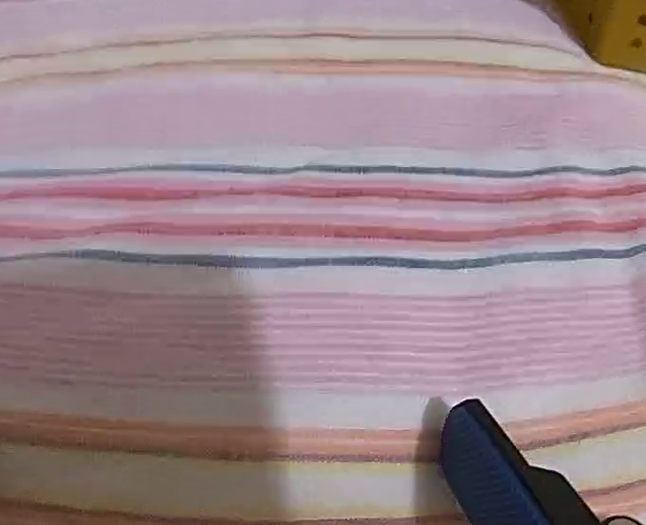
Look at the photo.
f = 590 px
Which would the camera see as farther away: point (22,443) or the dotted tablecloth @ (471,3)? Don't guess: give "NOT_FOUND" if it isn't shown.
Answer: NOT_FOUND
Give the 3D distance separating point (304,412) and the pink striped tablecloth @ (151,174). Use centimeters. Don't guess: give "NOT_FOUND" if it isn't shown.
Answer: around 7.6 centimetres
